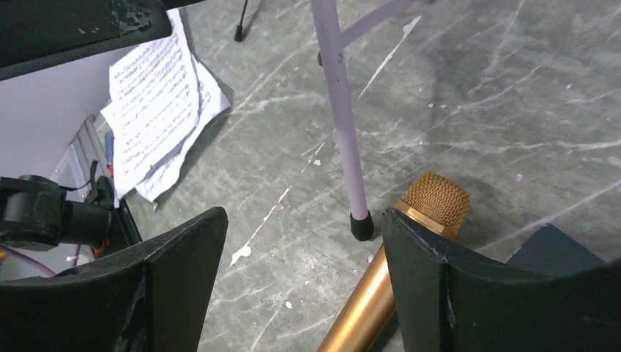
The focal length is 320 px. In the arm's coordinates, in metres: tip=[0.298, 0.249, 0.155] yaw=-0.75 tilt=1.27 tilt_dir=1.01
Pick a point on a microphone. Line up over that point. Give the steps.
Microphone: pixel (434, 203)
Spot straight below the gripper: (400, 247)
Offset right in the picture ≈ 0.040 m
Offset up in the picture ≈ 0.023 m
Picture right, in the arm's axes = (cos(yaw), sin(yaw)) = (cos(-0.75), sin(-0.75)) = (0.732, -0.682)
Picture up, in the arm's axes = (-sin(yaw), cos(yaw)) = (0.682, 0.732)
Move = offset right × picture right + offset up × picture up = 0.040 × (0.732, -0.682) + 0.023 × (0.682, 0.732) = (0.045, -0.010) m
Target = tip + move = (0.298, 0.249) + (0.045, -0.010) = (0.343, 0.239) m
Distance to move = √(0.045² + (-0.010)²) = 0.046 m
Lined up before the move (within 0.02 m)? 0.046 ≥ 0.02, so no
